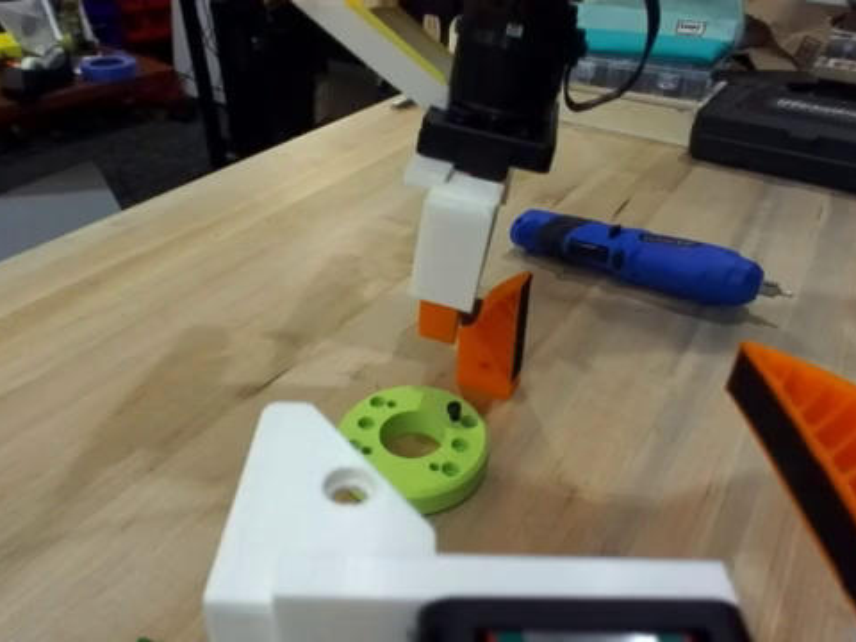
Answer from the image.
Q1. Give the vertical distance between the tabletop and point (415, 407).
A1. 2.2 cm

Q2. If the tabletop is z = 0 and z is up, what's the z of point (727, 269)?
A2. 4.0 cm

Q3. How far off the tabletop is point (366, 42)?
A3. 21.8 cm

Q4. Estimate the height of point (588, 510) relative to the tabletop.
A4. 0.0 cm

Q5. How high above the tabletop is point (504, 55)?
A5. 21.7 cm

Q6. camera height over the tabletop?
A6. 28.8 cm

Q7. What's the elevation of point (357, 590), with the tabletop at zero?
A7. 22.8 cm

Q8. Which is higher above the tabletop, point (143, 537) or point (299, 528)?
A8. point (299, 528)

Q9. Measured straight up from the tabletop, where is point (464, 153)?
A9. 17.6 cm

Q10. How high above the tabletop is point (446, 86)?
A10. 20.0 cm

